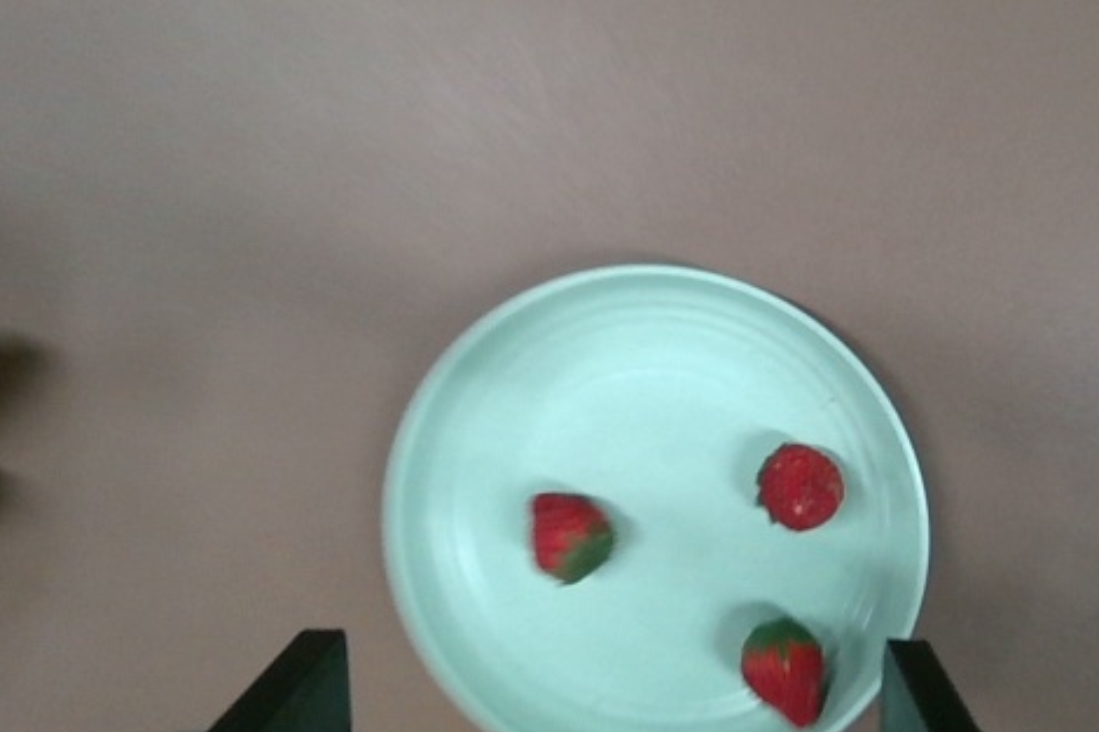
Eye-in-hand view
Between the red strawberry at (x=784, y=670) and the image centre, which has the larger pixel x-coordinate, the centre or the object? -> The object
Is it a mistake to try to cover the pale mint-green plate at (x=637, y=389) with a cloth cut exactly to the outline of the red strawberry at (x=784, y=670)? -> Yes
